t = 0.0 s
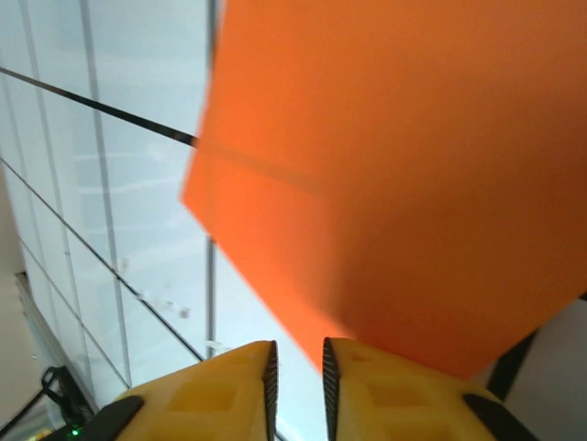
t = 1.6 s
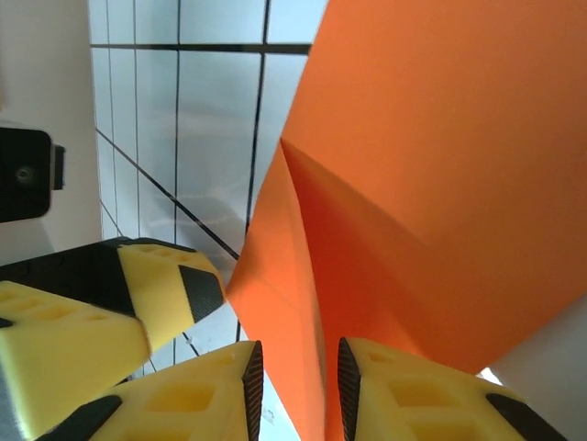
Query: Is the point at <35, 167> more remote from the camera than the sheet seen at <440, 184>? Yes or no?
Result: yes
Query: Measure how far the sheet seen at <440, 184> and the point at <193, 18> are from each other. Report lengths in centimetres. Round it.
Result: 18
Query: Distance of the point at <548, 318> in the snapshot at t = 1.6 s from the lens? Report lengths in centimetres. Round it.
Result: 8
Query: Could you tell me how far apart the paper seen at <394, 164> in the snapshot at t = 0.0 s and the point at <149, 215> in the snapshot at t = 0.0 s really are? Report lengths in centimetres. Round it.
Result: 13
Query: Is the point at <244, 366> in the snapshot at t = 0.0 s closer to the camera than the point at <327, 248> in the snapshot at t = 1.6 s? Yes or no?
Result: yes
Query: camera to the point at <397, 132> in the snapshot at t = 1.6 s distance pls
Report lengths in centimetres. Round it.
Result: 10
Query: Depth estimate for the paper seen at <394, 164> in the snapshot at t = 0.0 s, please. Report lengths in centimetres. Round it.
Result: 8
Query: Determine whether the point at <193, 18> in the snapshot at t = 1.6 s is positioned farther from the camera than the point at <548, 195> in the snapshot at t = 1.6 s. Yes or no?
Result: yes
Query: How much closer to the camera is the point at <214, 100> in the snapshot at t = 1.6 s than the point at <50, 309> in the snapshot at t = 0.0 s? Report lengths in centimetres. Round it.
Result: 23
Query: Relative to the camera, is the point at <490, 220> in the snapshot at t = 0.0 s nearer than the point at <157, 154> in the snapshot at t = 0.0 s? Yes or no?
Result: yes
